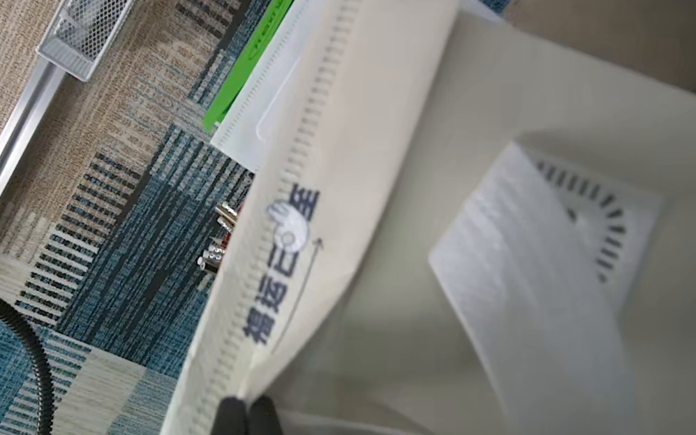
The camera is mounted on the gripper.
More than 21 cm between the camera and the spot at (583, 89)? No
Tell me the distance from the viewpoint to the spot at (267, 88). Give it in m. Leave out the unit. 0.218
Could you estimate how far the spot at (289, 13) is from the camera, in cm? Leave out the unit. 20.7
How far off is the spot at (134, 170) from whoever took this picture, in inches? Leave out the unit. 21.4
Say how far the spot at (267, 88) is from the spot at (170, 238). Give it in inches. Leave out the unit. 17.3
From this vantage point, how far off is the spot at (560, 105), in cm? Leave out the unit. 10.0
